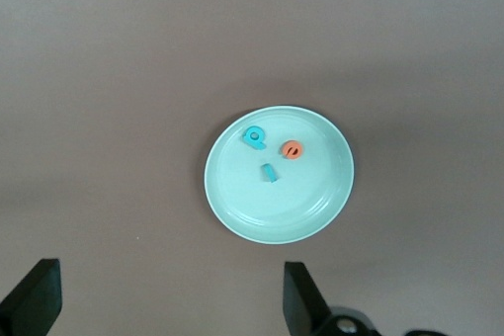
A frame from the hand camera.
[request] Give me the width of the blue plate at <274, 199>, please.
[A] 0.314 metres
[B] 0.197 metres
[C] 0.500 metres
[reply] [B]
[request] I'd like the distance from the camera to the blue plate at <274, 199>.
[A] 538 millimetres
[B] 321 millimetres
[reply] [A]
